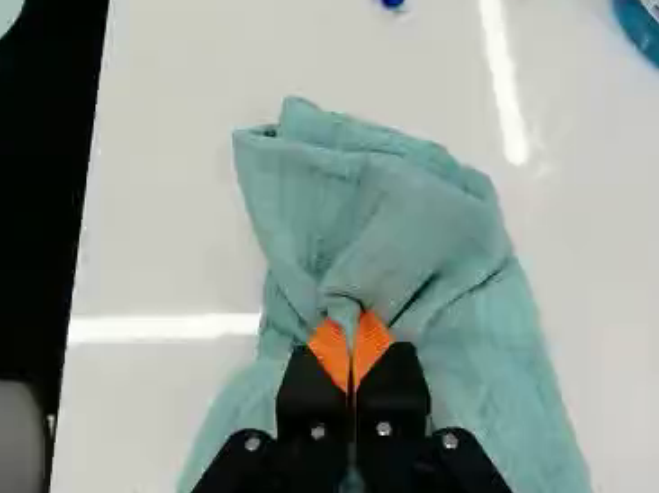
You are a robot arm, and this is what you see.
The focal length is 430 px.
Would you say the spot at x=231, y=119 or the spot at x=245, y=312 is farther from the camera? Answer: spot at x=231, y=119
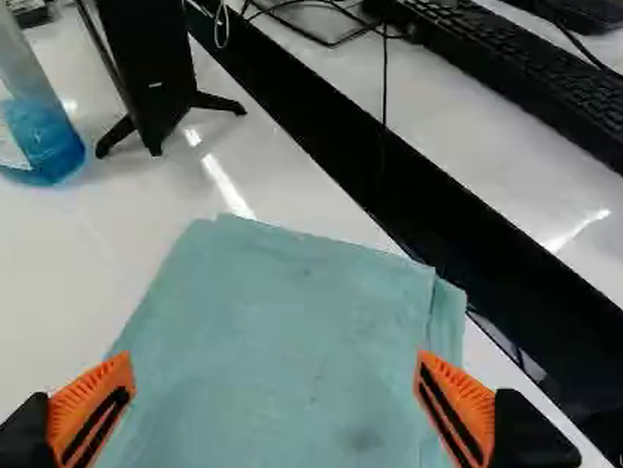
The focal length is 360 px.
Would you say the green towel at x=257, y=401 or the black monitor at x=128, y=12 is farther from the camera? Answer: black monitor
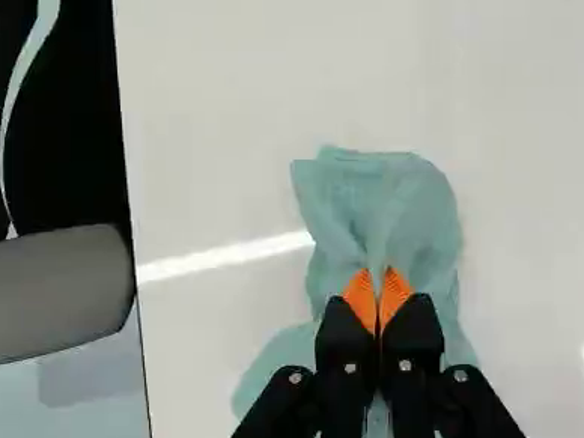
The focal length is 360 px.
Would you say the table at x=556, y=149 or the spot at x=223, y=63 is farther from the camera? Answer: spot at x=223, y=63
